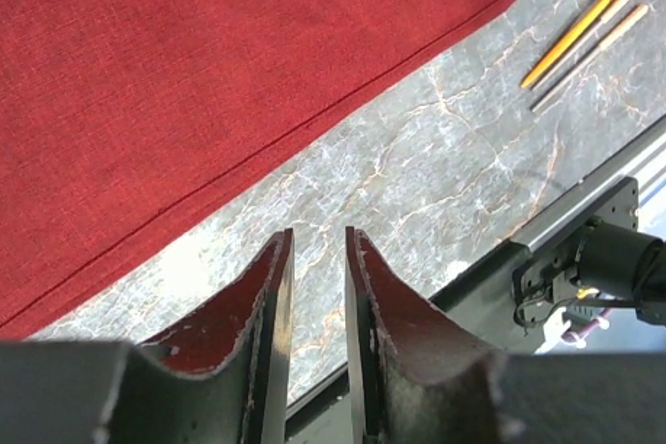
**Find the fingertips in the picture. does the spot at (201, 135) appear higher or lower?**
Higher

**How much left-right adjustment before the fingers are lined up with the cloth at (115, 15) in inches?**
Left by 3.5 inches

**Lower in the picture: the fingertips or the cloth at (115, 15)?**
The fingertips

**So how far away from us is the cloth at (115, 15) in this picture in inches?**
About 9.7 inches

